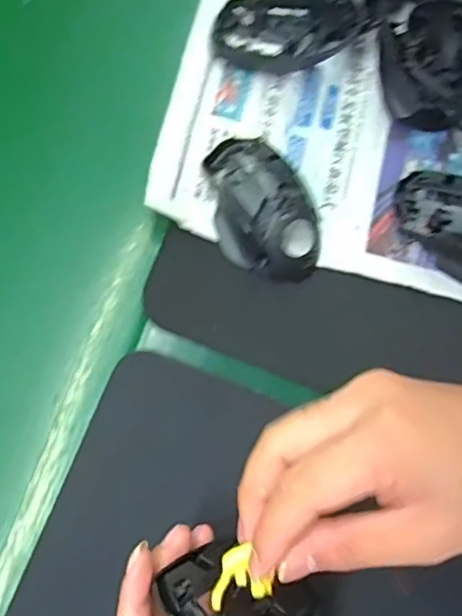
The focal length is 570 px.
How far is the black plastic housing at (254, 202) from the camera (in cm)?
42.5
